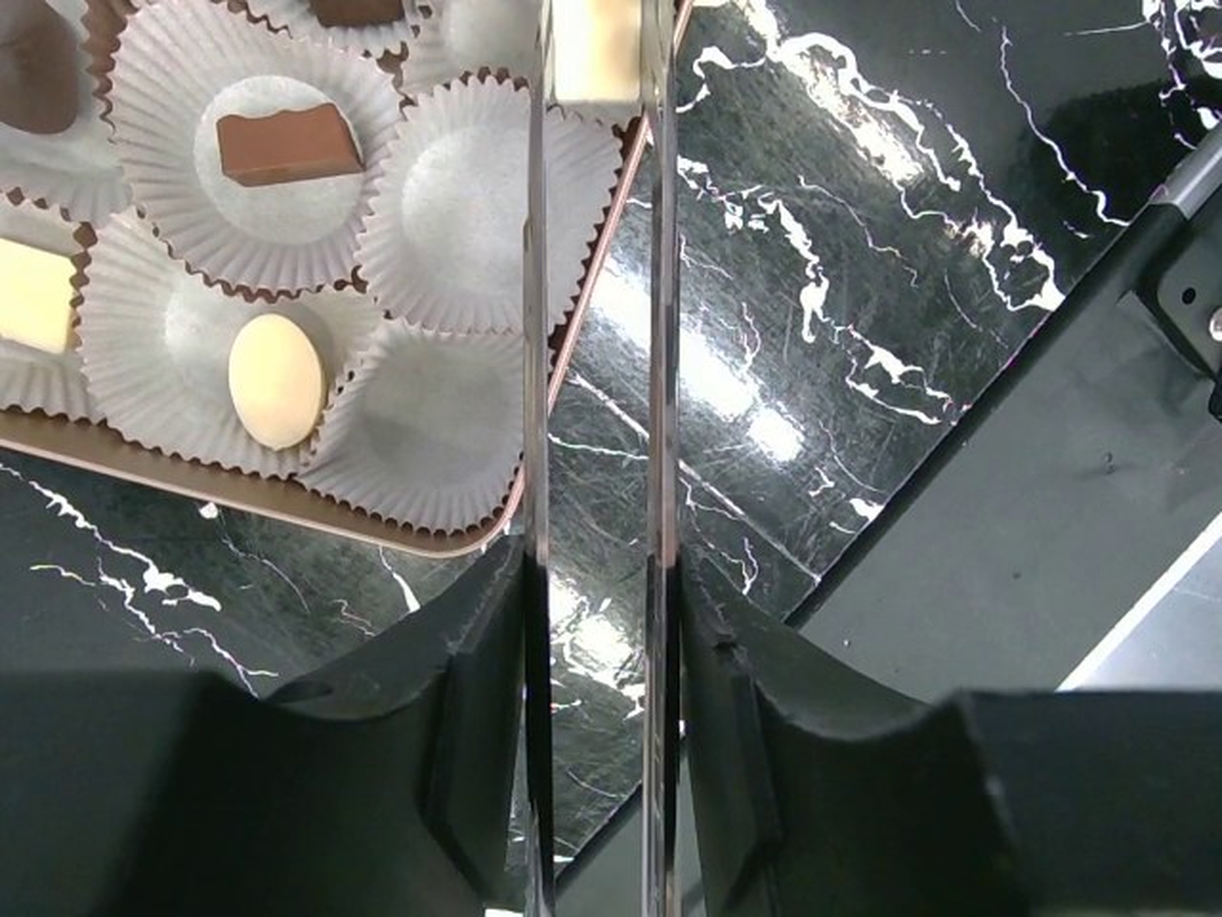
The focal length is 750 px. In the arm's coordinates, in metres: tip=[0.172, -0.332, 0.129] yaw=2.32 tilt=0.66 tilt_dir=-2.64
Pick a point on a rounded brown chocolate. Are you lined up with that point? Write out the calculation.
Rounded brown chocolate: at (41, 67)
Going straight down, the gripper lands at: (545, 444)
Error right in the image ~ -0.133 m
Error up in the image ~ 0.108 m
Image right, in the arm's axes = (cos(yaw), sin(yaw)) = (cos(2.32), sin(2.32)) = (-0.681, 0.732)
Image up, in the arm's axes = (-sin(yaw), cos(yaw)) = (-0.732, -0.681)
Move = error right * image right + error up * image up = -0.133 * (-0.681, 0.732) + 0.108 * (-0.732, -0.681) = (0.012, -0.171) m
Goal = tip + move = (0.172, -0.332) + (0.012, -0.171) = (0.184, -0.503) m
Distance to move = sqrt(0.012**2 + (-0.171)**2) = 0.171 m
Lined up (within 0.02 m)? 0.171 >= 0.02, so no
